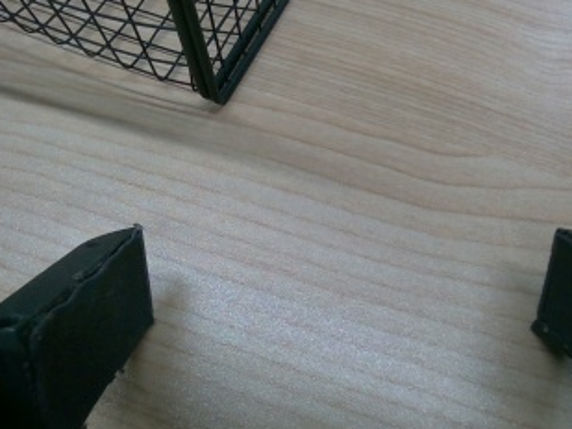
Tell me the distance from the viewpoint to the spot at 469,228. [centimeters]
About 10.4 centimeters from the camera.
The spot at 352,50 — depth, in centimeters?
I'd say 13.6 centimeters.
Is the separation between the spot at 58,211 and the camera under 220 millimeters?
Yes
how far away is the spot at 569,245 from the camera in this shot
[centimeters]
It's roughly 7.1 centimeters from the lens.
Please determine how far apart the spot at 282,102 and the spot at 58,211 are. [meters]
Estimated: 0.071 meters.
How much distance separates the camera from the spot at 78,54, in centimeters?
14.1 centimeters.
